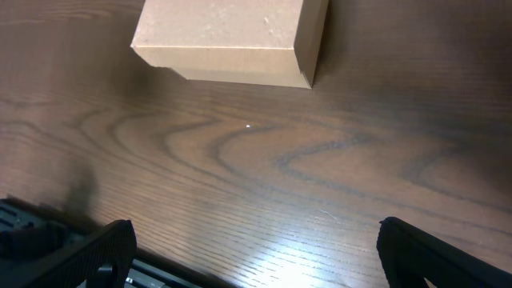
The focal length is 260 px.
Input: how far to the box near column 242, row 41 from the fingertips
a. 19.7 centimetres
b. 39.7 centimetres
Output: a
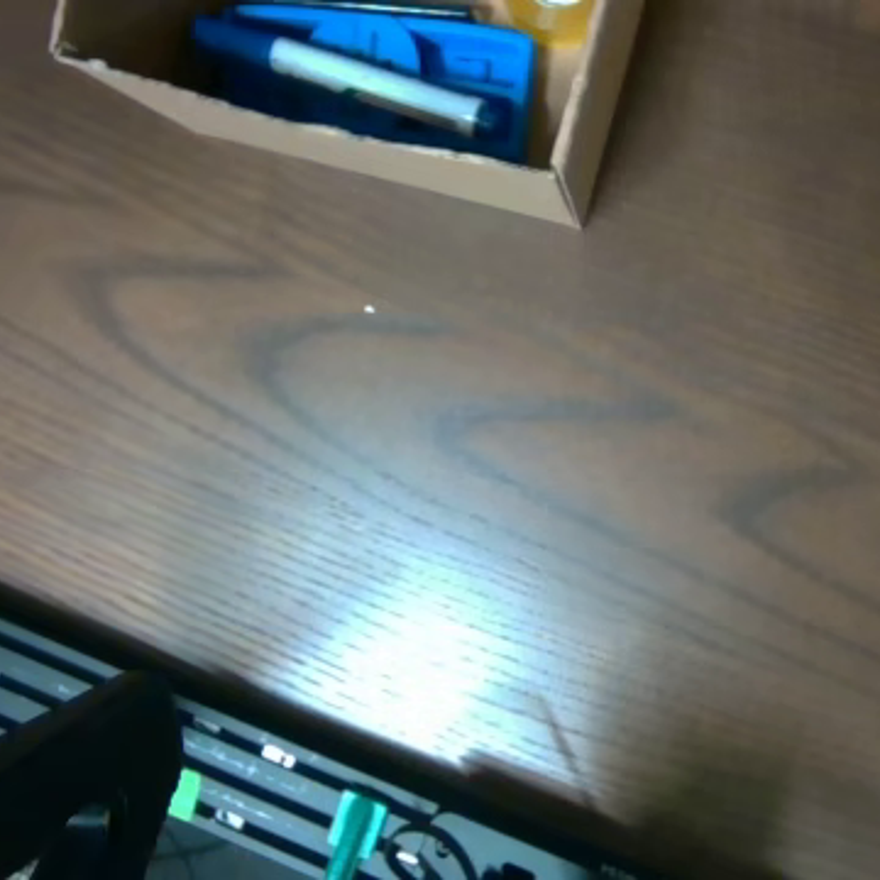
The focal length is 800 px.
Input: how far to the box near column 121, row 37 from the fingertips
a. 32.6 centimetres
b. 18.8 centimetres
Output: a
